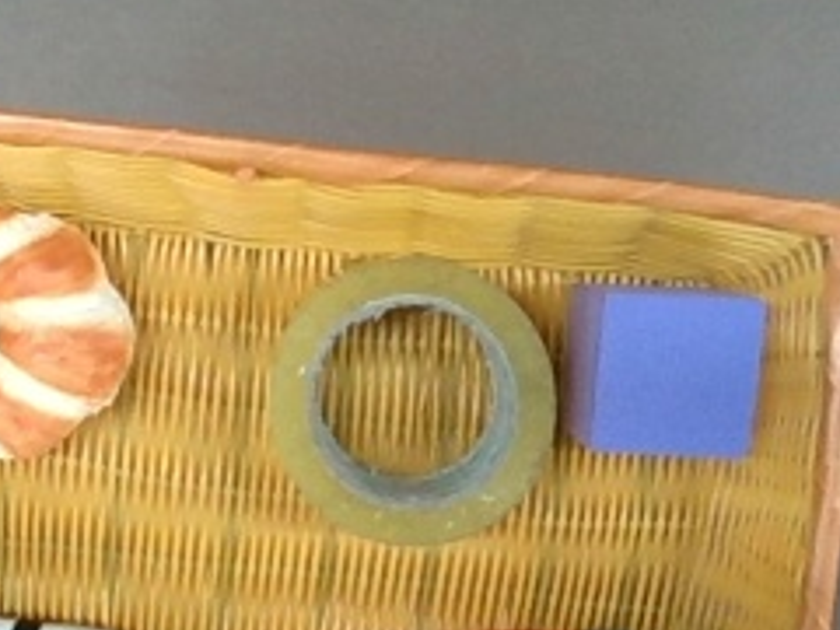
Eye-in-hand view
How wide does the hand have to open to take the tape located at (428, 509)? Round it. Tell me briefly.
Just about 11 cm.
Could you estimate how far the tape located at (428, 509) is from the camera? Round it. Tell me briefly.
Looks like 53 cm.
How far are the croissant located at (54, 334) and the basket located at (162, 526) from each other? Round it. Tell me briefly.
Looks like 10 cm.
Checking: how far is the basket located at (162, 526) from my camera right now? Round it. Tell me briefly.
Depth: 58 cm.
